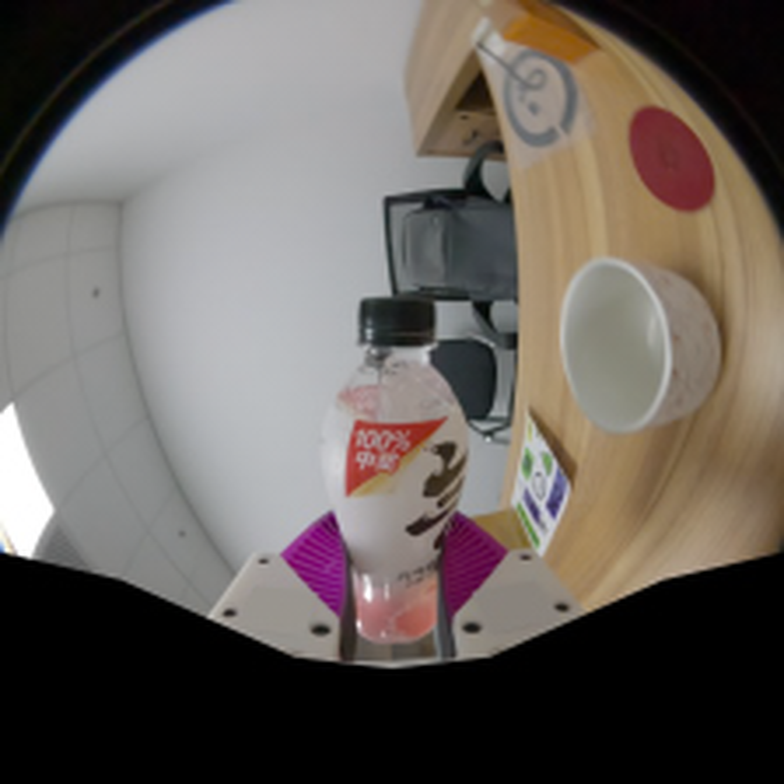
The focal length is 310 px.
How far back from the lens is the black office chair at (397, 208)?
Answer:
97.5 centimeters
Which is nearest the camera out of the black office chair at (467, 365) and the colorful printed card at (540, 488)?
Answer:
the colorful printed card
